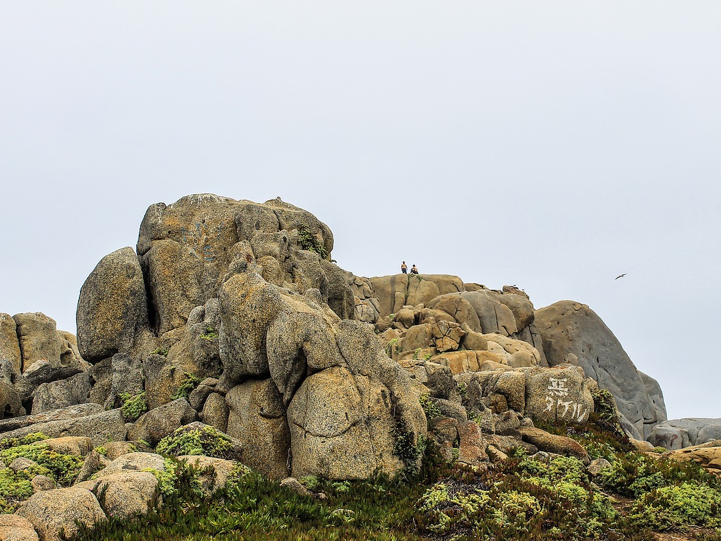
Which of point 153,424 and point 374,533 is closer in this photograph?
point 374,533

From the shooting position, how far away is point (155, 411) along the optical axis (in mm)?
20424

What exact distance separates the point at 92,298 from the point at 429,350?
1092 inches

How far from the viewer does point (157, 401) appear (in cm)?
2196

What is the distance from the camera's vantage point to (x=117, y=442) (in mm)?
18196

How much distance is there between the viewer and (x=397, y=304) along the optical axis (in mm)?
69220

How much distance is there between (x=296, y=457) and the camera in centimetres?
1699

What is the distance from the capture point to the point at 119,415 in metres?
21.3

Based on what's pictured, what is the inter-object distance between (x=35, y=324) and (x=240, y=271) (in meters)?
20.8

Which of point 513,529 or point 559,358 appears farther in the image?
point 559,358

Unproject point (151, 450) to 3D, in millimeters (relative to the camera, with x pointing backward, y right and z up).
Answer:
(-18436, -6187, -5327)

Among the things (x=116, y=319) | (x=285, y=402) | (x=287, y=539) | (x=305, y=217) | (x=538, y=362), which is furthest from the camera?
(x=538, y=362)

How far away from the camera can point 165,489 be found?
1403 cm

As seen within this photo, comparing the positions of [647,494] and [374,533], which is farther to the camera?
[647,494]

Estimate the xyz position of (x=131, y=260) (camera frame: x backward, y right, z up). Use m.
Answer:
(-27.32, -10.06, 0.42)

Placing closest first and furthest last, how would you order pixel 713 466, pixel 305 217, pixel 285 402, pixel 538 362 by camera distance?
pixel 285 402 < pixel 713 466 < pixel 305 217 < pixel 538 362

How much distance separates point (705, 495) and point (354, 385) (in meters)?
9.86

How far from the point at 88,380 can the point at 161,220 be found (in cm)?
785

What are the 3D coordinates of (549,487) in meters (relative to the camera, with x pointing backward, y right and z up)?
(-17.01, 5.19, -5.97)

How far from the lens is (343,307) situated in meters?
29.8

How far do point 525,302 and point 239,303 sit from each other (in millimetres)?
50315

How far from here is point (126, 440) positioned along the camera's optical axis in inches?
792

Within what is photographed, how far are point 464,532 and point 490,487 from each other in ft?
8.17
